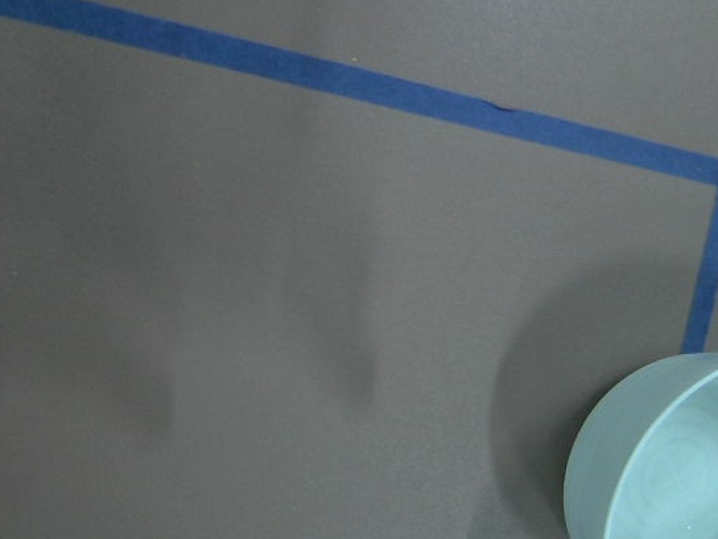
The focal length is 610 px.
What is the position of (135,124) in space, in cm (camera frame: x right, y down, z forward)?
(-6.9, -4.5, 19.2)

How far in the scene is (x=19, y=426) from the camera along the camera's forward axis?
0.635ft

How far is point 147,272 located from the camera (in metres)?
0.196

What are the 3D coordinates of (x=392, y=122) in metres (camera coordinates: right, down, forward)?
(0.011, -0.049, 0.205)

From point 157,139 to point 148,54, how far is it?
1.00 inches

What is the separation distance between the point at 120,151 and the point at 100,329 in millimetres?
56

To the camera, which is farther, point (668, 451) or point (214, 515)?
point (668, 451)

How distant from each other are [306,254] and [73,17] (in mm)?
100

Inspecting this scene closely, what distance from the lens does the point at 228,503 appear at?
0.678 ft

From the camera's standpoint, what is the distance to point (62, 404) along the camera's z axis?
7.68 inches

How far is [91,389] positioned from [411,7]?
0.529 feet

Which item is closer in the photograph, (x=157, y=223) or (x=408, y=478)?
(x=157, y=223)

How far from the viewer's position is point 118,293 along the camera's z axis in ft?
0.641

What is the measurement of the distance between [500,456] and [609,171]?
11.0cm

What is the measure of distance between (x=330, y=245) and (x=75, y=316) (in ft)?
0.276

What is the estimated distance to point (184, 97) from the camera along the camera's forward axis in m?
0.194

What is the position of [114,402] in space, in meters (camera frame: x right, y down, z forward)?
(-0.079, 0.043, 0.198)

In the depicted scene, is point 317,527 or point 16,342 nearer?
point 16,342

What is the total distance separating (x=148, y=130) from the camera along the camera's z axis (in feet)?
0.632

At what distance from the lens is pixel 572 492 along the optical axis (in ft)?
0.696

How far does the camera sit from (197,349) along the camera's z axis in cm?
20.1
